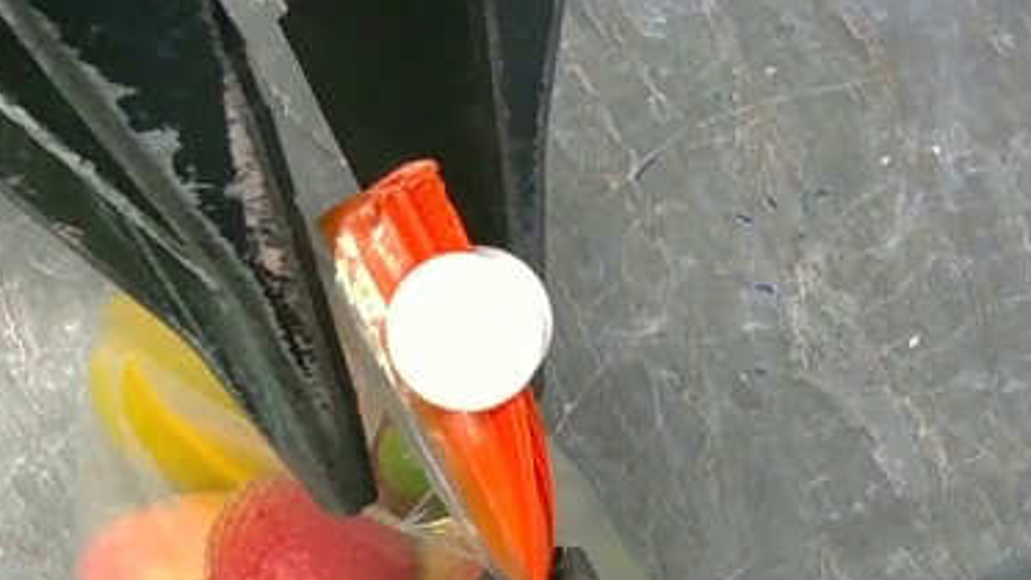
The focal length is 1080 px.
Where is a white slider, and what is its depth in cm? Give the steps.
Position in the image: (468, 327)
Edge pixels: (385, 328), (551, 328)
Span in the image = 551 − 385 = 166 px
Physical span ≈ 1.6 cm
Depth = focal length × physical span / span in the image = 1080 × 1.6 / 166 = 10.4 cm
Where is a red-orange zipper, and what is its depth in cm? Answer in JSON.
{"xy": [496, 479], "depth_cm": 11.4}
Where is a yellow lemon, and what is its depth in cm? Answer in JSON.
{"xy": [156, 404], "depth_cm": 33.9}
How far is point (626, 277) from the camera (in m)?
0.39
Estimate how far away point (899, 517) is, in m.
0.41
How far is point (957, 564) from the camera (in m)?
0.42
